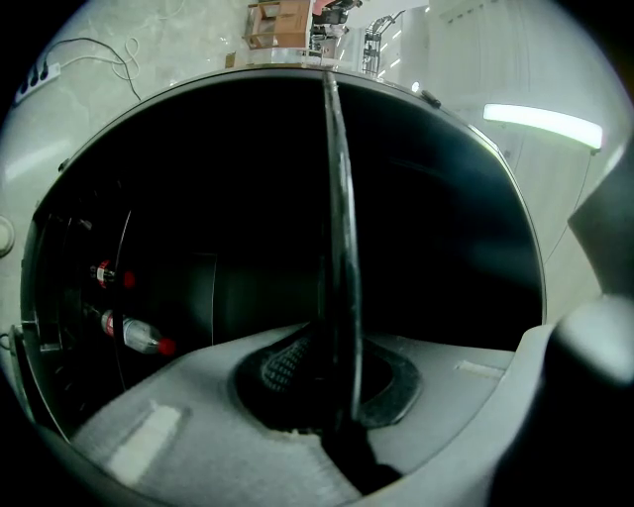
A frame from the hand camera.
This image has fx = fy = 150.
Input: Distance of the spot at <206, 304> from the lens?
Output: 27 centimetres
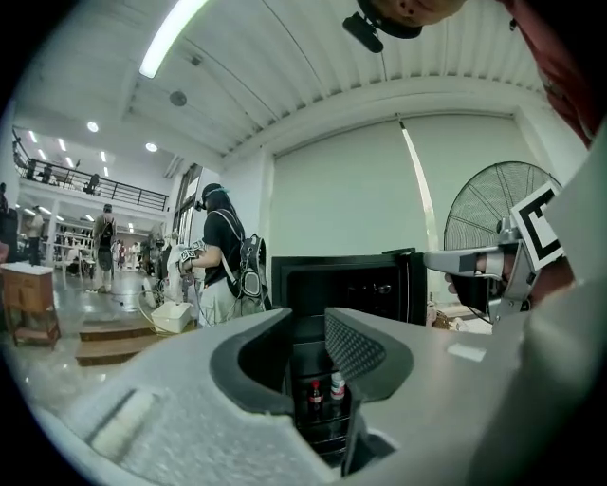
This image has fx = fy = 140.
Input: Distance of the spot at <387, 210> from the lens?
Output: 125 centimetres
